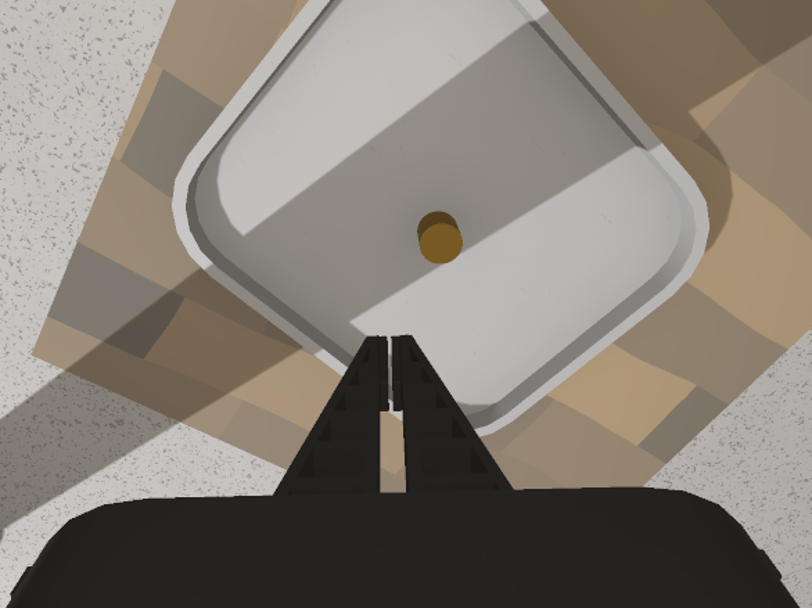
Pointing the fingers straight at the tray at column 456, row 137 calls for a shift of 1.6 inches to the right and 1.1 inches up.
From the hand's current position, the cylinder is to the right.
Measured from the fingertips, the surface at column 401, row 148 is 6.8 inches away.
